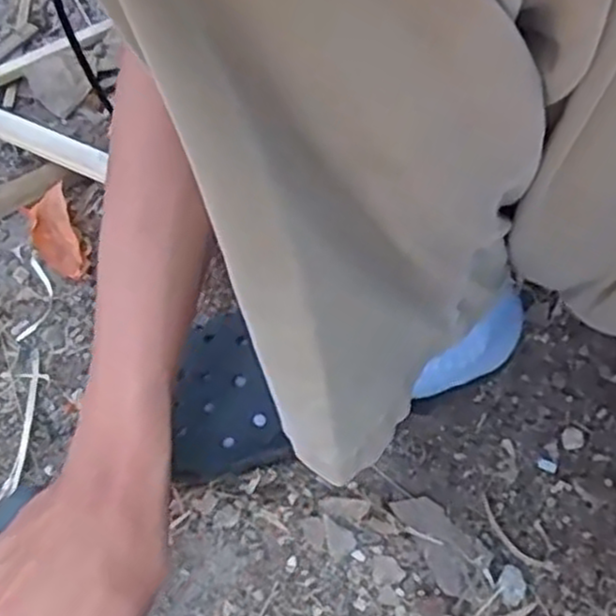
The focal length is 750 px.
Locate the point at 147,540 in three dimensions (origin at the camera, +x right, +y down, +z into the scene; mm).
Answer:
(-85, 122, 383)

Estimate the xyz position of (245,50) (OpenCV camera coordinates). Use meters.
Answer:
(-0.015, -0.058, 0.168)

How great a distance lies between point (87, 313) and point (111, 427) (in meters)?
0.193

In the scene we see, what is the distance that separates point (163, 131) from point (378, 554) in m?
0.301

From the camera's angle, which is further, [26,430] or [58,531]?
[26,430]

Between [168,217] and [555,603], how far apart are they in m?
0.359

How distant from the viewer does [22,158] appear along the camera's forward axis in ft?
2.069

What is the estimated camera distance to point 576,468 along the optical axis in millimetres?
563

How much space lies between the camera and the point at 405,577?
497 millimetres

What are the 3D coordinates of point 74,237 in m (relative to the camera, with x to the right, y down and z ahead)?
(-0.187, -0.056, 0.578)

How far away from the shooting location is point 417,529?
0.516 meters

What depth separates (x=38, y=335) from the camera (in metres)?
0.545

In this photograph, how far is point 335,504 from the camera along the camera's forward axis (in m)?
0.512

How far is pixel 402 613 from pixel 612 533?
16.1 cm

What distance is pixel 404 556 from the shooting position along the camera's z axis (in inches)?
19.76

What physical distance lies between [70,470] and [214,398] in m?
0.124

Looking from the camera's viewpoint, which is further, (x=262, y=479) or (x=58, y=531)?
(x=262, y=479)

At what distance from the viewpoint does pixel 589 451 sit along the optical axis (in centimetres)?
56.9

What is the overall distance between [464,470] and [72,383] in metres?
0.291

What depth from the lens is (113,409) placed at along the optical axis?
1.300 feet
